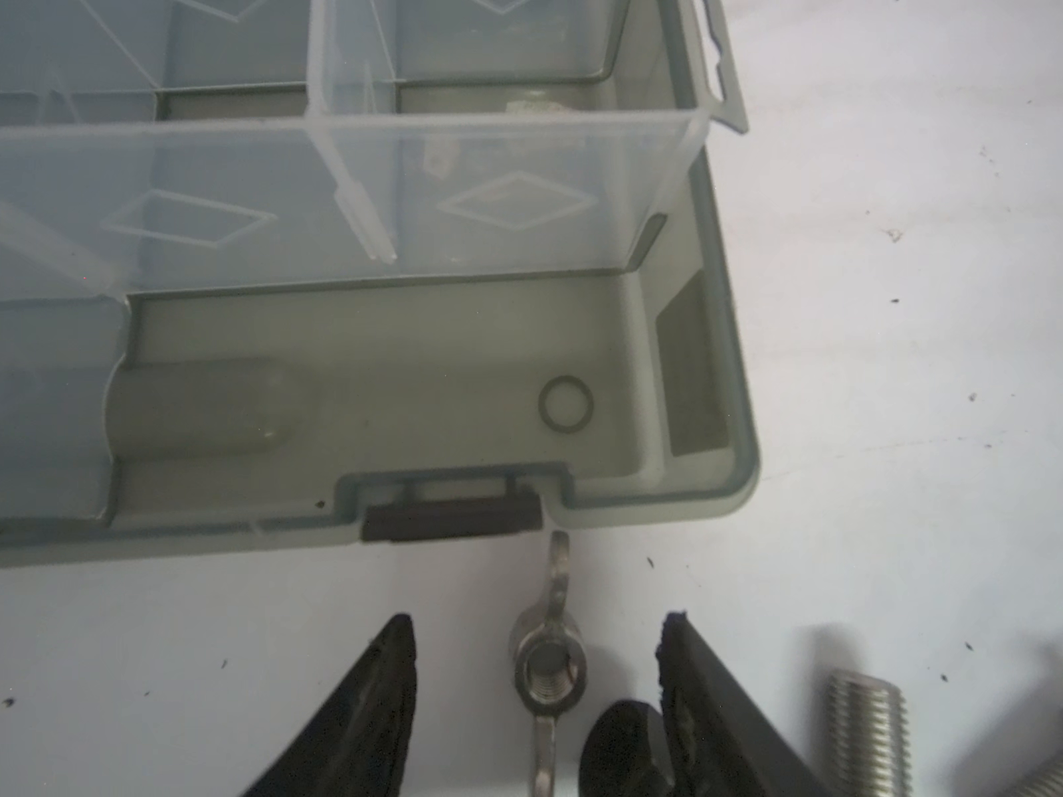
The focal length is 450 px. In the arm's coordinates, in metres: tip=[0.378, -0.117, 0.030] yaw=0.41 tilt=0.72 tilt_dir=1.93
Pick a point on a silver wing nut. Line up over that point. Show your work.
Silver wing nut: pixel (547, 673)
Spot straight below the gripper: (533, 632)
Offset right in the picture ≈ 0.003 m
Offset up in the picture ≈ -0.008 m
Picture right, in the arm's axes = (cos(yaw), sin(yaw)) = (cos(0.41), sin(0.41)) = (0.917, 0.399)
Picture up, in the arm's axes = (-sin(yaw), cos(yaw)) = (-0.399, 0.917)
Move = offset right · picture right + offset up · picture up = 0.003 · (0.917, 0.399) + (-0.008) · (-0.399, 0.917) = (0.006, -0.006) m
Target = tip + move = (0.378, -0.117) + (0.006, -0.006) = (0.384, -0.123) m
Distance to move = √(0.006² + (-0.006)²) = 0.008 m
Already lined up (within 0.02 m)? 0.008 < 0.02, so yes
